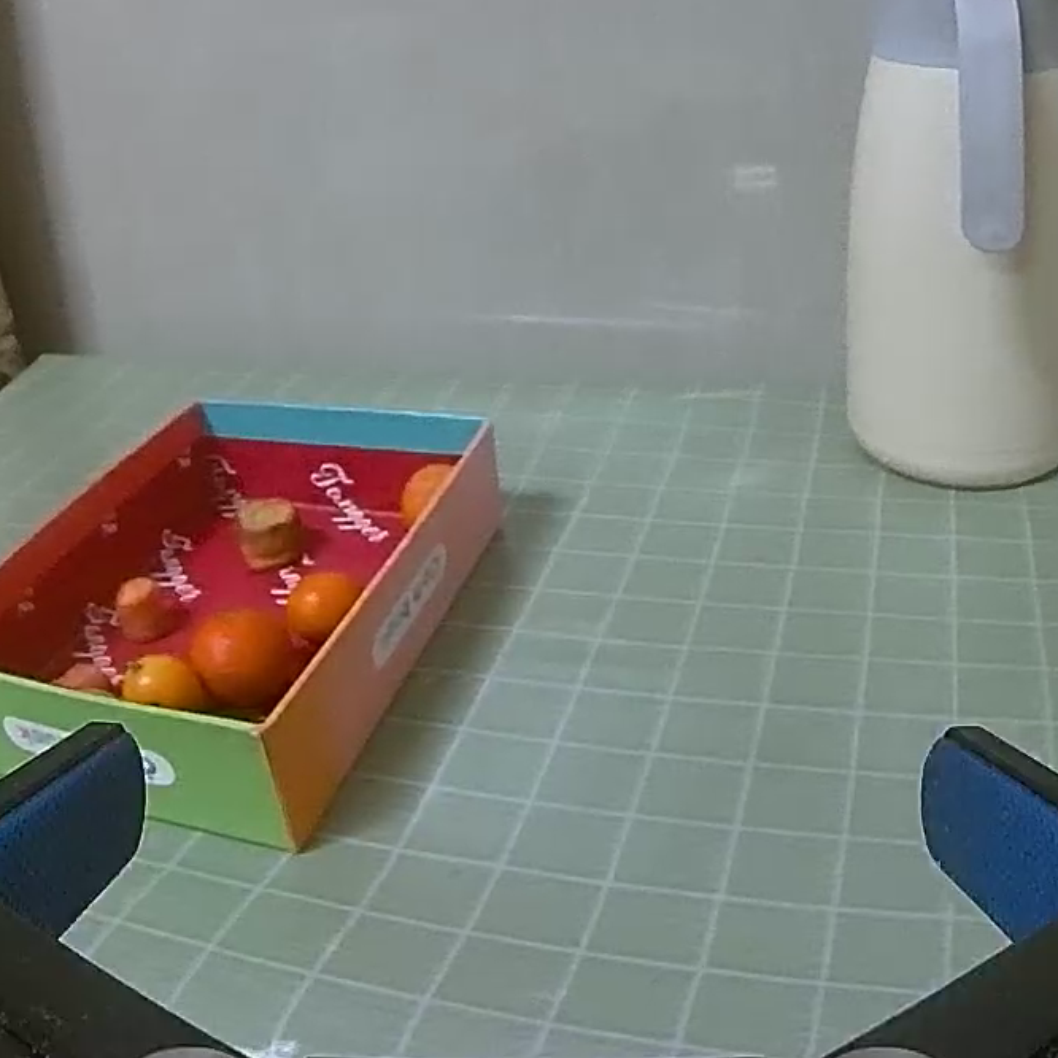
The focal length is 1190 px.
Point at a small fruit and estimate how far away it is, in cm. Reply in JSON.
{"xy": [242, 653], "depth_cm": 45.0}
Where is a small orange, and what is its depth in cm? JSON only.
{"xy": [162, 674], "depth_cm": 43.5}
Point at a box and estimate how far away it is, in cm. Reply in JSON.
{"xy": [261, 782], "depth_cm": 37.4}
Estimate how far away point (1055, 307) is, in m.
0.525
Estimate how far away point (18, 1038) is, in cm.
6.0
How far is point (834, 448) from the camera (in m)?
0.626
